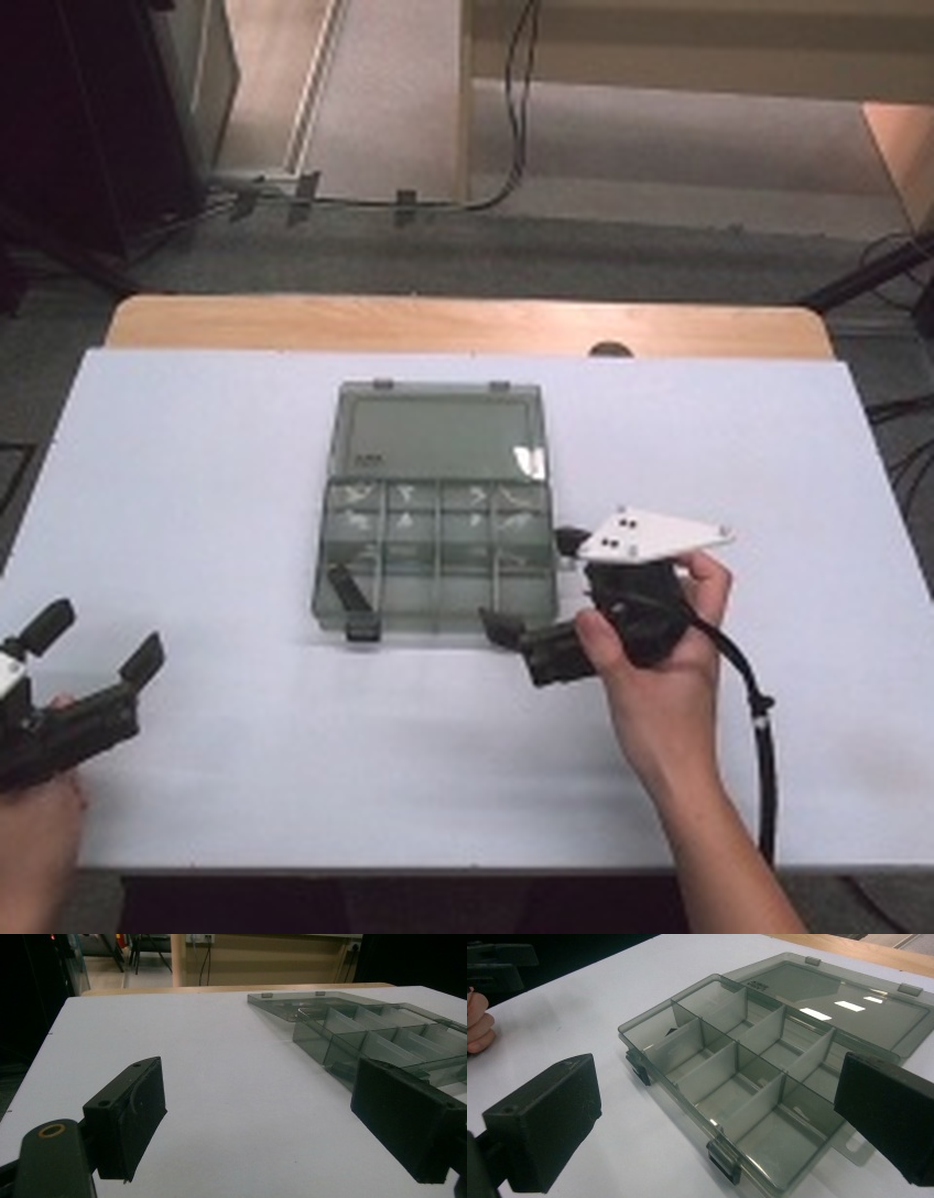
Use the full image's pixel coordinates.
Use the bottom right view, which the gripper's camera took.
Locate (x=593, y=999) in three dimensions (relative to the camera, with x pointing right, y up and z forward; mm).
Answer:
(-160, 101, 357)

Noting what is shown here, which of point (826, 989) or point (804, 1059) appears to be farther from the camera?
point (826, 989)

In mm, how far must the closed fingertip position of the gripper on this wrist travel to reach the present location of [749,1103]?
53

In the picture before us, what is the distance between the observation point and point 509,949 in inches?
11.42

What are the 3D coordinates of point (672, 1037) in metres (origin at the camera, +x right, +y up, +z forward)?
(-0.024, 0.027, 0.216)

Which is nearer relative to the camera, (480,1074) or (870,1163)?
(870,1163)

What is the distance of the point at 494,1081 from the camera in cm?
27.1

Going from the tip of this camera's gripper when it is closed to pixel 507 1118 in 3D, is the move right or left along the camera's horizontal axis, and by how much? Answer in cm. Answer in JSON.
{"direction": "left", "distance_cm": 5.2}

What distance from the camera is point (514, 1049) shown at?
0.306m

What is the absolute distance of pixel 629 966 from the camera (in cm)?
41.3

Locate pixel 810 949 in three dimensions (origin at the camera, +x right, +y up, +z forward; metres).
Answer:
(0.172, 0.180, 0.365)

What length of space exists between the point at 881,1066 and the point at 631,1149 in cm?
17.6

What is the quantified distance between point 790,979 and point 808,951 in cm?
10.0

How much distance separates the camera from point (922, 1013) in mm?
234

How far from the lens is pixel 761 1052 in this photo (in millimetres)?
236

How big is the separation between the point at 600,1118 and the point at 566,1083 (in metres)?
0.161

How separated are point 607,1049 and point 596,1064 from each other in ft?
0.080

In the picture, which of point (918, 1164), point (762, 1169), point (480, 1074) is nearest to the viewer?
point (918, 1164)

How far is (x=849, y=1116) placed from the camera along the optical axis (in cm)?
8.5

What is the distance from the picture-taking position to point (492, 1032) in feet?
1.062

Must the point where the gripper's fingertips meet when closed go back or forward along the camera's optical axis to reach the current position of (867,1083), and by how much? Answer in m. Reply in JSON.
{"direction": "back", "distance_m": 0.035}

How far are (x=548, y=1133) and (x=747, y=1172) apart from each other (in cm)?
11.3

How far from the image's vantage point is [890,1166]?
0.518 ft

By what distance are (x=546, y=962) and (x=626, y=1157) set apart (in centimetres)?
49.9

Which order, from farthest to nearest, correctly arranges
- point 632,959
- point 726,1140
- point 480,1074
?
1. point 632,959
2. point 480,1074
3. point 726,1140

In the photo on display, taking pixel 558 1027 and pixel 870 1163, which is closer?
pixel 870 1163

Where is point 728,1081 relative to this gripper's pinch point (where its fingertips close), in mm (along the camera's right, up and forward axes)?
(18, -6, 110)
